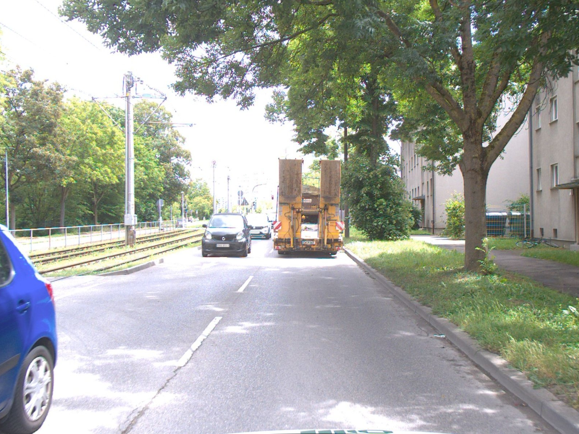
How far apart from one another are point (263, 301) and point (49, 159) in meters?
36.2

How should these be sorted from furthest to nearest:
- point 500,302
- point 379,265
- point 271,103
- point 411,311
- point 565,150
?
1. point 565,150
2. point 271,103
3. point 379,265
4. point 411,311
5. point 500,302

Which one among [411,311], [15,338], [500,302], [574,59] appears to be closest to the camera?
[15,338]

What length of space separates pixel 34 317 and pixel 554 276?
12.0 m

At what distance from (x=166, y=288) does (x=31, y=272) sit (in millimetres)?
8152

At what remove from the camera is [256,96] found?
14.7 metres

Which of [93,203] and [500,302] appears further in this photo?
[93,203]

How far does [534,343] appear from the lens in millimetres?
5479

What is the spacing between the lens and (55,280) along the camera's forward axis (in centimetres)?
459

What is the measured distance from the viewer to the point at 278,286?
42.2ft

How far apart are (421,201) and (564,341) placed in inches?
1574

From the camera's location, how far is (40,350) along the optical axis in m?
4.10

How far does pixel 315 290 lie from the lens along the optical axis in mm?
12059

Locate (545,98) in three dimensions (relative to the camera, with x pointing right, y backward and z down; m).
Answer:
(5.02, -11.25, -2.21)

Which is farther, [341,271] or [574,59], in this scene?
[341,271]

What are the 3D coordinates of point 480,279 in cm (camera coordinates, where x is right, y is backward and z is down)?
(376, -1136, 118)

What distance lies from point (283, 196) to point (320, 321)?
12244 mm

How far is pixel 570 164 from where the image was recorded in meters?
23.0

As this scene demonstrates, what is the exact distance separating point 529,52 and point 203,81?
29.6ft

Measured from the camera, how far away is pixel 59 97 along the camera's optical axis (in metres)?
45.4

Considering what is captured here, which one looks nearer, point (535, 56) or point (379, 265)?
point (535, 56)

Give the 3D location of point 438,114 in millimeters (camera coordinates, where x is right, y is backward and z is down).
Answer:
(7486, -29081, -4936)

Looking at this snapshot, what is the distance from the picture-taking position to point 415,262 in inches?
617
